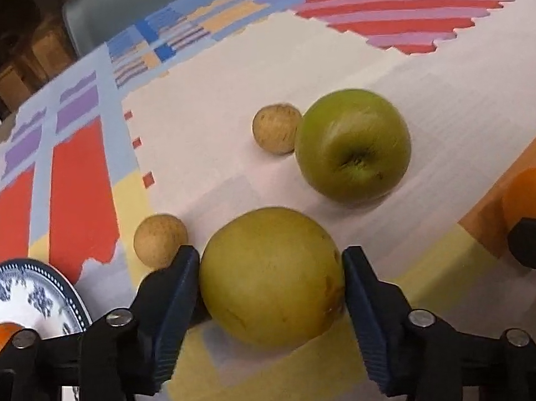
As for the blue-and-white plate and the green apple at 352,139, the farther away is the blue-and-white plate.
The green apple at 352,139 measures 46mm across.
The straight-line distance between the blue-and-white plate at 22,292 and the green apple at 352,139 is 206mm.
